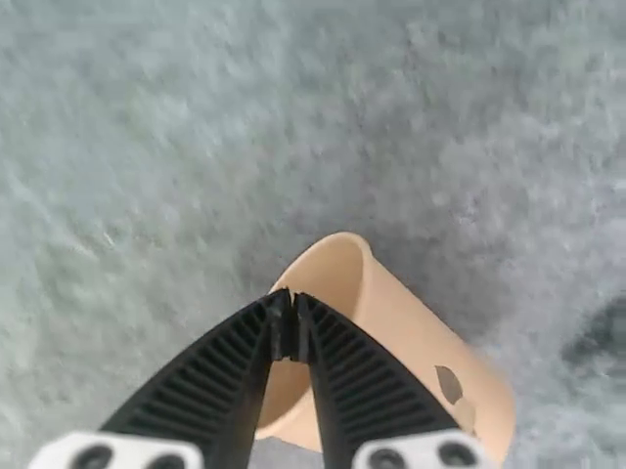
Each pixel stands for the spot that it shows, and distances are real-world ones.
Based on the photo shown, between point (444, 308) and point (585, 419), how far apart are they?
0.10 metres

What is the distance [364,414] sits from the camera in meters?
0.09

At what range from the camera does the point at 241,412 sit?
0.299 ft

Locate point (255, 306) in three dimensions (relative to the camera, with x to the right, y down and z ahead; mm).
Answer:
(-18, 20, 122)

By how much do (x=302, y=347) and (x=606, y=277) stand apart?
0.14m

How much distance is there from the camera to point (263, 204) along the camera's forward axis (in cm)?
17.4

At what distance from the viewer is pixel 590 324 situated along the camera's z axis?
19.5 centimetres

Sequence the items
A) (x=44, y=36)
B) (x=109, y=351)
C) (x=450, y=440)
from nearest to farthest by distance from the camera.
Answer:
(x=450, y=440) < (x=44, y=36) < (x=109, y=351)

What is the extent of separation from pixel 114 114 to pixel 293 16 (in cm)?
7.4

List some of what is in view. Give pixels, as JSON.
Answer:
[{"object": "fallen cup", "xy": [391, 323]}]

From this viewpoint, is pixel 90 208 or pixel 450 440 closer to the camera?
pixel 450 440

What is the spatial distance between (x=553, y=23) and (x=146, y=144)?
0.506ft

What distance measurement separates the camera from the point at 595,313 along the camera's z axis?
193mm

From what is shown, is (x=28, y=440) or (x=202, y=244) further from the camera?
(x=28, y=440)

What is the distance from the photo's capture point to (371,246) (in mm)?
181

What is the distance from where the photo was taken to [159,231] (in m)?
0.18

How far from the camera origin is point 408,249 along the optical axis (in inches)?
7.16

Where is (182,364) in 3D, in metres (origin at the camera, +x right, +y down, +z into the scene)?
(-0.030, 0.028, 0.096)
